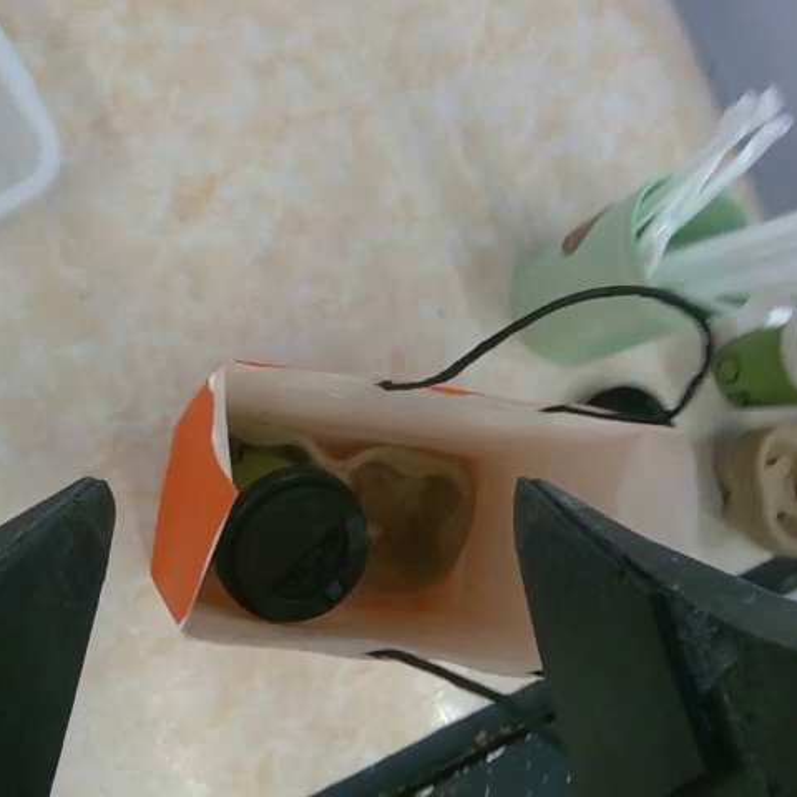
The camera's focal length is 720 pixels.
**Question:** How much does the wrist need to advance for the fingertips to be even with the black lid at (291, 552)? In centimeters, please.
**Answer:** Approx. 10.9 cm.

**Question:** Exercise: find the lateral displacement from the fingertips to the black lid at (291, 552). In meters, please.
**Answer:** Left by 0.011 m.

